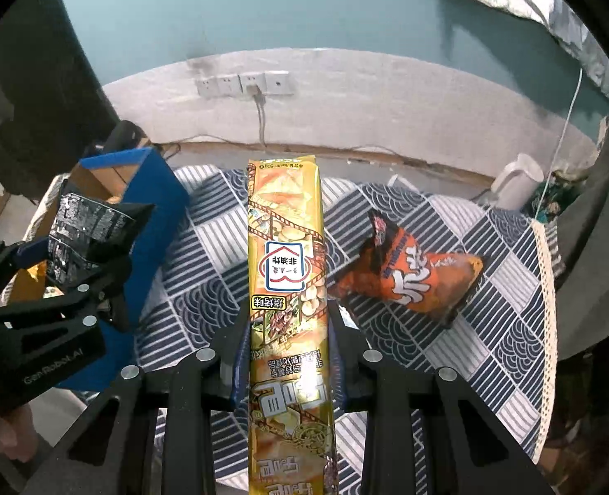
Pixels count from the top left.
Next: the spot at column 165, row 90 or the long yellow snack pack at column 287, row 266, which is closer to the camera? Answer: The long yellow snack pack at column 287, row 266.
Next: the spot at column 372, row 360 or the spot at column 474, row 131, which is closer to the camera? Answer: The spot at column 372, row 360.
Next: the spot at column 417, row 77 or the spot at column 362, row 216, which is closer to the camera? Answer: The spot at column 362, row 216.
how far away is the spot at column 447, row 224 from the camera in this shot Answer: 13 inches.
What depth does the camera see the spot at column 110, row 168 at? Answer: 12 inches.
